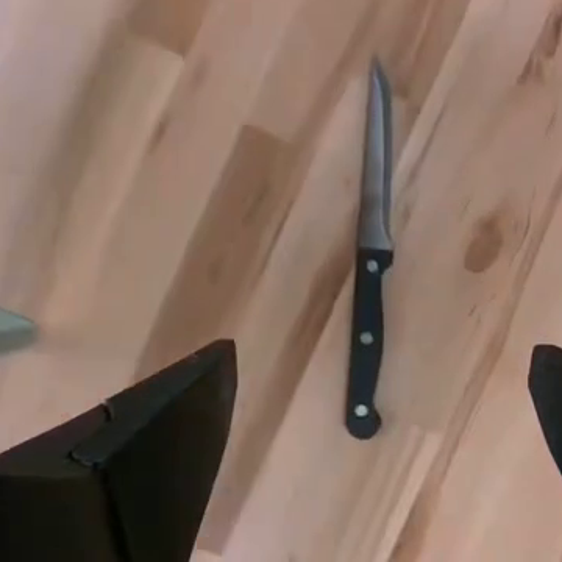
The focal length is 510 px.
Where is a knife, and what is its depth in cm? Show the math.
Location: (367, 305)
Edges: (362, 439), (385, 73)
Apparent size = sqrt((385 - 362)^2 + (439 - 73)^2) = 367 px
Physical size: about 20.5 cm
Distance = focal length * physical size / apparent size = 510 * 20.5 / 367 = 28.5 cm
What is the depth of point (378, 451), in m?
0.288
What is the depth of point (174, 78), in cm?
28.0
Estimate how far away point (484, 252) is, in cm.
29.0
